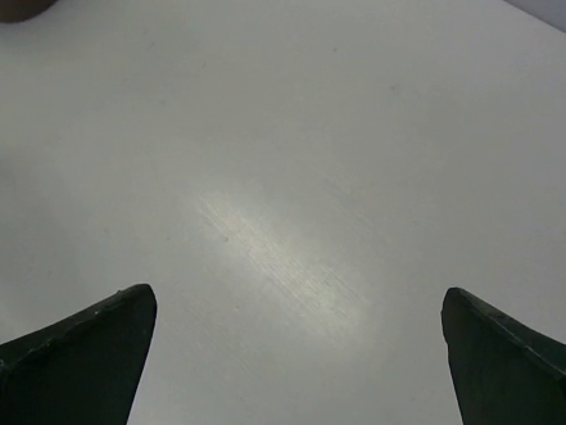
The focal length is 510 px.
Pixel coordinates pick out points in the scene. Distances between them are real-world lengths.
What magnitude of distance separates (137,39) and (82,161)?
16.5 cm

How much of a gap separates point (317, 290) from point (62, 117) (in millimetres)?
383

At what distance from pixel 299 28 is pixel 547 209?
327 millimetres

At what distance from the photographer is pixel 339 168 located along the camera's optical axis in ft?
1.657

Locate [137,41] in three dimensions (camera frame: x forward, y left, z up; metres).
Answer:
(0.630, 0.175, 0.207)

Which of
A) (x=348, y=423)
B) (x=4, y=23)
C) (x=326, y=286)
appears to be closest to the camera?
(x=348, y=423)

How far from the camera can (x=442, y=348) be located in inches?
16.68

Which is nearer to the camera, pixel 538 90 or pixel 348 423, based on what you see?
pixel 348 423

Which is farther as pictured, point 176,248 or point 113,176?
point 113,176

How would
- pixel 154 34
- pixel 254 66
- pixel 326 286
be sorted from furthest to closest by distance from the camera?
pixel 154 34 → pixel 254 66 → pixel 326 286

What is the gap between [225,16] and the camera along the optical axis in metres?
0.607

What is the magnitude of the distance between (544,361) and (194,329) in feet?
1.432

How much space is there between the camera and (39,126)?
630 mm

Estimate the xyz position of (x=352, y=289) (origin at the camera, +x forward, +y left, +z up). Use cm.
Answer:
(46.2, -6.4, -7.2)

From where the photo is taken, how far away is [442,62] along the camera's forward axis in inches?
20.14

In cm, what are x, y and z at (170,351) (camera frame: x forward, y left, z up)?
(49.1, 10.9, -13.5)

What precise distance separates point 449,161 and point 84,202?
0.395 m

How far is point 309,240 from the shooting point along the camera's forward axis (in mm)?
489

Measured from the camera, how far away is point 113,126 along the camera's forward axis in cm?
59.9

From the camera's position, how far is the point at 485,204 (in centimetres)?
45.4

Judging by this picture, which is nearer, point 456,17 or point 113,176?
point 456,17

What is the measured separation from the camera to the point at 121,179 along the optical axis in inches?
22.53

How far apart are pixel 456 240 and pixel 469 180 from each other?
60mm
